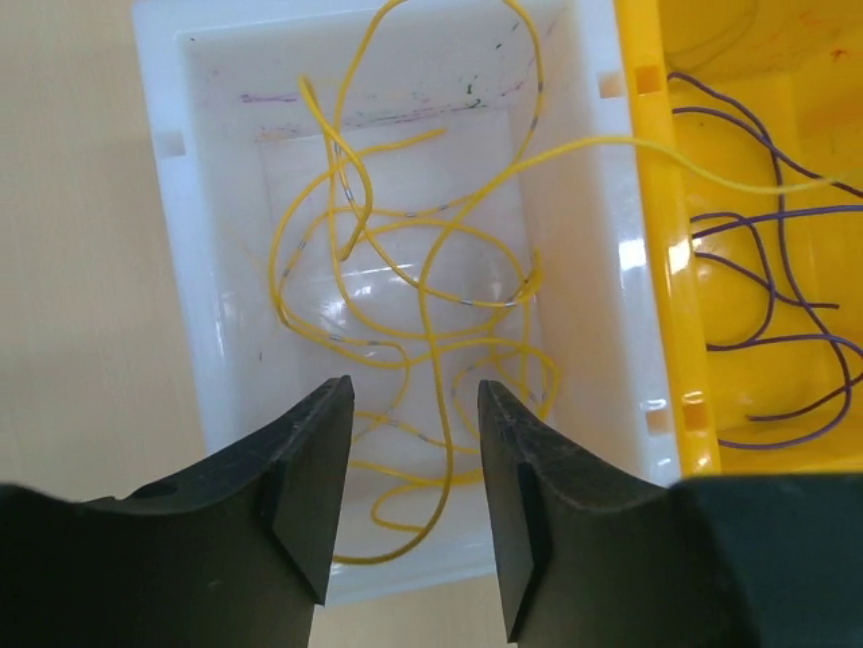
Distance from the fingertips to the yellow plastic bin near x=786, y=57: 7.3 in.
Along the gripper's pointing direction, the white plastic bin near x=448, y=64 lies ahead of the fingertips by 3.3 in.
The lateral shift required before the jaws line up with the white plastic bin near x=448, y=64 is 0.4 in right.
